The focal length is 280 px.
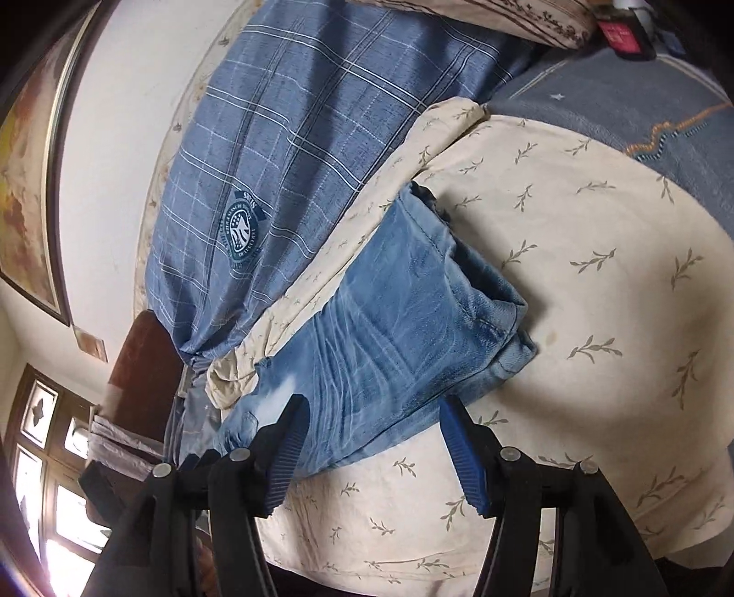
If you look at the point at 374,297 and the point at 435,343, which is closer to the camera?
the point at 435,343

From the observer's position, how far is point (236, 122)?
38.4 centimetres

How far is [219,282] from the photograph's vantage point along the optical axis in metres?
0.609

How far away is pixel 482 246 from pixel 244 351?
2.078ft

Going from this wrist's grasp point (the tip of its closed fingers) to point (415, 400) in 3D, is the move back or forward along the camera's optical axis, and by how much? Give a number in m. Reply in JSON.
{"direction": "forward", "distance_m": 0.030}

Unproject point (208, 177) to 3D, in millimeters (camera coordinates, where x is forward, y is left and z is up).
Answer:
(461, 342, 307)

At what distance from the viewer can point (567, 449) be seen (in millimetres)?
99

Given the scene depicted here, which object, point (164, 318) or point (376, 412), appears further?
point (164, 318)

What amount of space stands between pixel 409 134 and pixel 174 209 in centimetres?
56.9

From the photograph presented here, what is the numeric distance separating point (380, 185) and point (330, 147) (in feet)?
0.484

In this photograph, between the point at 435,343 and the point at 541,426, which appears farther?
the point at 435,343

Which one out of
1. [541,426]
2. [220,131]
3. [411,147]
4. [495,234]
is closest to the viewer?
[541,426]

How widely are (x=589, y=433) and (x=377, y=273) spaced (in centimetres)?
19.1

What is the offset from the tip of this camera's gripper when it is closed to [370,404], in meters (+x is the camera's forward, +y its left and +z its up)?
(0.078, 0.002, -0.024)

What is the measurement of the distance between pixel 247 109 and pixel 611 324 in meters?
0.586

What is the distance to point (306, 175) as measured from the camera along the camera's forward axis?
1.363 feet

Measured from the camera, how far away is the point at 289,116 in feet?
1.190

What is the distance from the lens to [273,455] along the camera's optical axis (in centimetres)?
8.0

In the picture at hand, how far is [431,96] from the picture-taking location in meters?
0.302

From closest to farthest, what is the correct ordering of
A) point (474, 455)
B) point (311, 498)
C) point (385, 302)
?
point (474, 455) < point (385, 302) < point (311, 498)

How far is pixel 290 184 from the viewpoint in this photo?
16.37 inches

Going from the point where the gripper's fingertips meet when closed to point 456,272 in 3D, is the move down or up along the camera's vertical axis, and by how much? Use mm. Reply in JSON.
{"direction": "up", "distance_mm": 61}

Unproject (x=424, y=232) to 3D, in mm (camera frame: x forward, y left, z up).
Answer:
(169, -33, 58)

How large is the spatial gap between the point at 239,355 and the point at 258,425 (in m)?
0.312

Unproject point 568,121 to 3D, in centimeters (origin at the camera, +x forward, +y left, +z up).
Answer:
(13.7, -15.4, 16.0)

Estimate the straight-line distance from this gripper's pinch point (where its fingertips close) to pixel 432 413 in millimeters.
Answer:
49

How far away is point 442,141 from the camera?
0.819 ft
